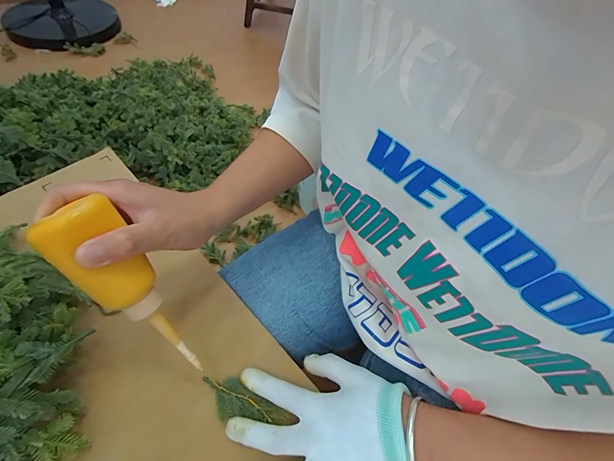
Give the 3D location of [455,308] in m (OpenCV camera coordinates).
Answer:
(0.105, 0.055, 0.232)

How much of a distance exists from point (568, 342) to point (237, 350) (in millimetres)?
284

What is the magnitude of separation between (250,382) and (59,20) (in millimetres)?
1722

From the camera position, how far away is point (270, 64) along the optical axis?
156.5 centimetres

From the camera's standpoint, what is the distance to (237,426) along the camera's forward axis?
29.7 cm

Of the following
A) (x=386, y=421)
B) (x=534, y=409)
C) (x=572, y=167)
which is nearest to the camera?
(x=572, y=167)

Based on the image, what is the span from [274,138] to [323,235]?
129 millimetres

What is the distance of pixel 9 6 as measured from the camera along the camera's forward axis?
1.332 m

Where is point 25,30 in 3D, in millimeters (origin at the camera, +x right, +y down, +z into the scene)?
(-1113, -789, 1291)

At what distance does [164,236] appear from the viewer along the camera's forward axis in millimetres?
259

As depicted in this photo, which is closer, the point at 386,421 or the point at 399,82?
the point at 399,82

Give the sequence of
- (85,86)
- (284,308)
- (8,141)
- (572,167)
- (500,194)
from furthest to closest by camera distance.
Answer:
1. (85,86)
2. (8,141)
3. (284,308)
4. (500,194)
5. (572,167)

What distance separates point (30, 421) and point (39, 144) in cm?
73.0

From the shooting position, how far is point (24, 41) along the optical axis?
1.284m

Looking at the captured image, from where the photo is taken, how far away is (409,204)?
24.8cm

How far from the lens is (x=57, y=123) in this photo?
0.813 metres

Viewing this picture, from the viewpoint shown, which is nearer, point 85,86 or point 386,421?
point 386,421

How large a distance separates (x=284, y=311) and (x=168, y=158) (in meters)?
0.649

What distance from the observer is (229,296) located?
38.9 cm

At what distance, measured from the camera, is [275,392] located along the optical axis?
0.311 m

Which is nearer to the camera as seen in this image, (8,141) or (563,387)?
(563,387)

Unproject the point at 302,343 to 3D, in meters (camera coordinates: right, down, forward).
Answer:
(-0.006, 0.132, 0.383)

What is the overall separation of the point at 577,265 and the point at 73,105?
42.48 inches
